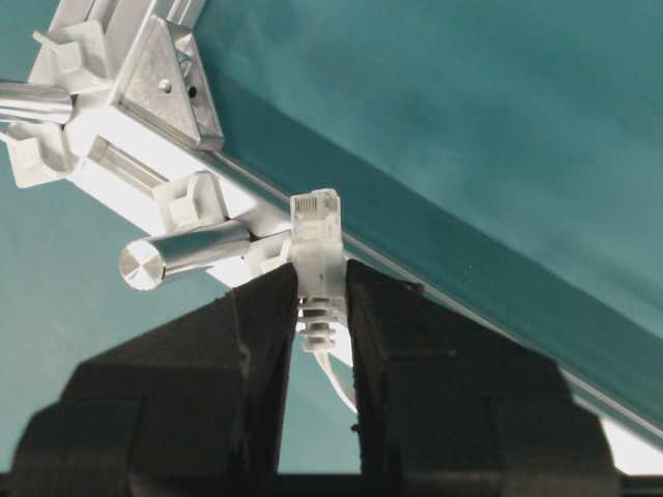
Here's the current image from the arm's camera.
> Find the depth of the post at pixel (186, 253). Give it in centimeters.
roughly 16.0 cm
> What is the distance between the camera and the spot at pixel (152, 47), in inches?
roughly 8.0 in
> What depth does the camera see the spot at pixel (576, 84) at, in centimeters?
roughly 19.7 cm
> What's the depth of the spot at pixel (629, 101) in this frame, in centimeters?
roughly 19.4 cm
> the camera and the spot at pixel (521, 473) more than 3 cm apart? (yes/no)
yes
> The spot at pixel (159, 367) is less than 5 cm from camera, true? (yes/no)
no
